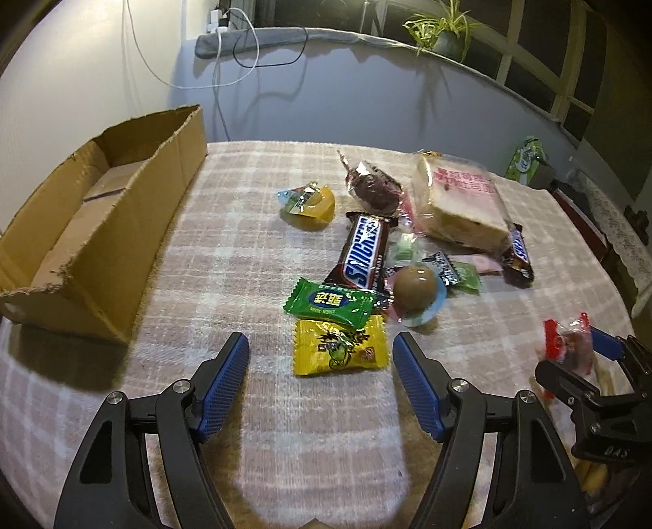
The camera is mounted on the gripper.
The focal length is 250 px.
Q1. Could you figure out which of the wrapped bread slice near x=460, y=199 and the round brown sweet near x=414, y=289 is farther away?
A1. the wrapped bread slice

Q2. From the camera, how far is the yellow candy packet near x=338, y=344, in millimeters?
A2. 118 millimeters

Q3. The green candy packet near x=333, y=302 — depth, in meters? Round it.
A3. 0.13 meters

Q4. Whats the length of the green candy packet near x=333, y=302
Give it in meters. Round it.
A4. 0.05 meters

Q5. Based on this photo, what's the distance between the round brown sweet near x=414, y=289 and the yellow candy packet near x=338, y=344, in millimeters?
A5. 53 millimeters

